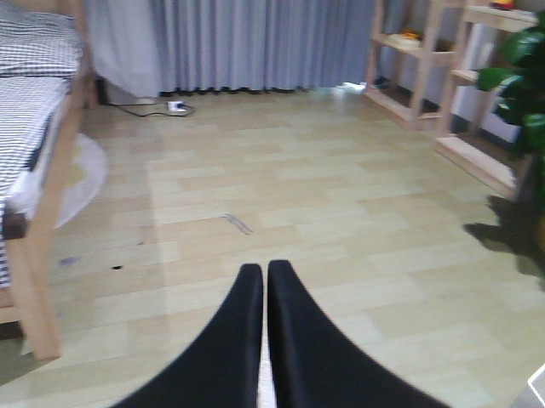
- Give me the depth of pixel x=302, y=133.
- 104.7 inches.
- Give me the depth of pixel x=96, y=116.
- 106.6 inches.
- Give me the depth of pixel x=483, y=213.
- 76.3 inches.
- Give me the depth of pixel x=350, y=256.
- 63.5 inches.
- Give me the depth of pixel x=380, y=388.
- 2.5 inches.
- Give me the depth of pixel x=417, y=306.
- 55.5 inches.
